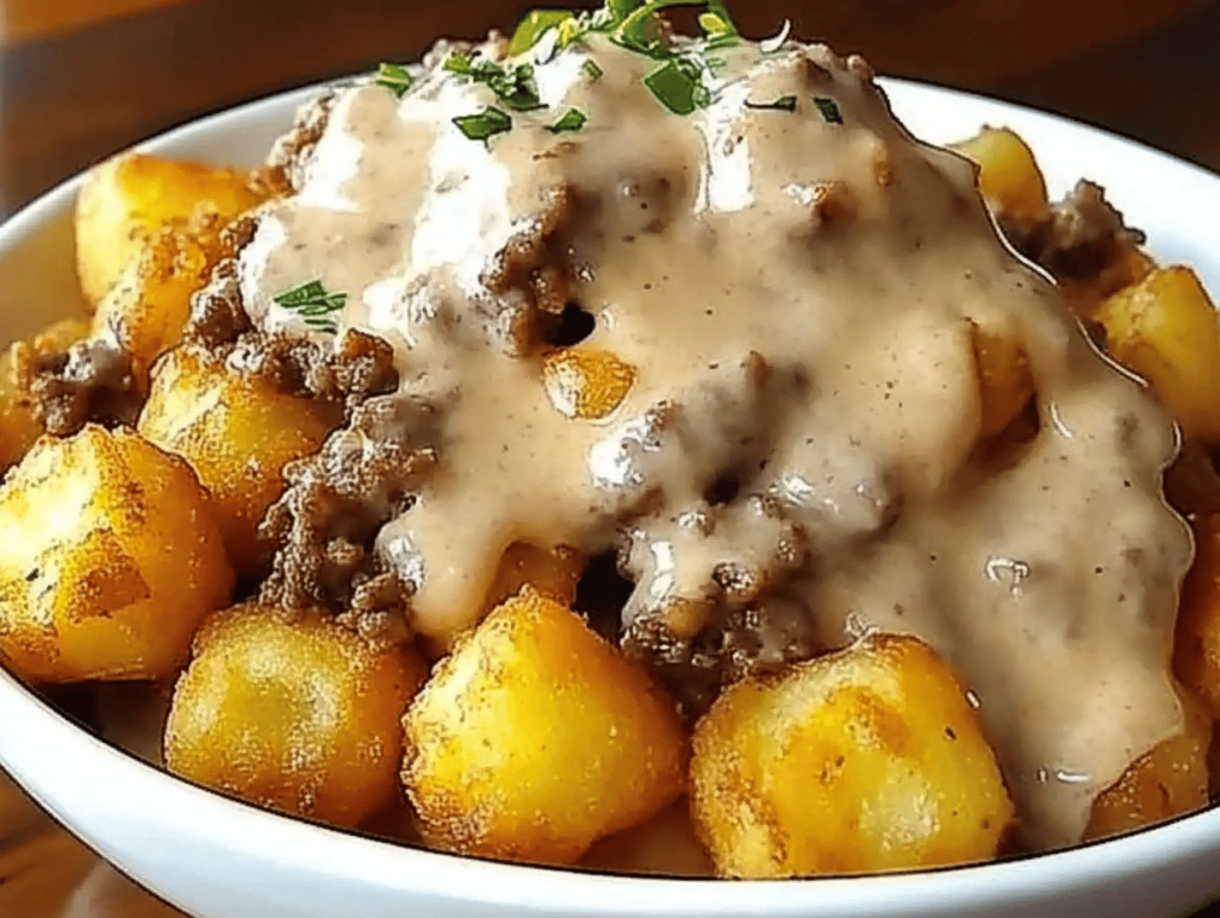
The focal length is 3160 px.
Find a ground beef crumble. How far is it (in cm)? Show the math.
Pixel: (1080, 241)
Edge pixels: (1000, 219), (1132, 253)
Apparent size = sqrt((1132 - 1000)^2 + (253 - 219)^2) = 136 px
Physical size ≈ 1.9 cm
Depth = focal length * physical size / apparent size = 3160 * 1.9 / 136 = 44.1 cm
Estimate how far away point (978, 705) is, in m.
0.361
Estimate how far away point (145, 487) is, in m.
0.365
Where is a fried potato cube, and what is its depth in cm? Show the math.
Pixel: (847, 767)
Edge pixels: (691, 781), (994, 757)
Apparent size = sqrt((994 - 691)^2 + (781 - 757)^2) = 304 px
Physical size ≈ 3.3 cm
Depth = focal length * physical size / apparent size = 3160 * 3.3 / 304 = 34.3 cm
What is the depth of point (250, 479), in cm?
37.6
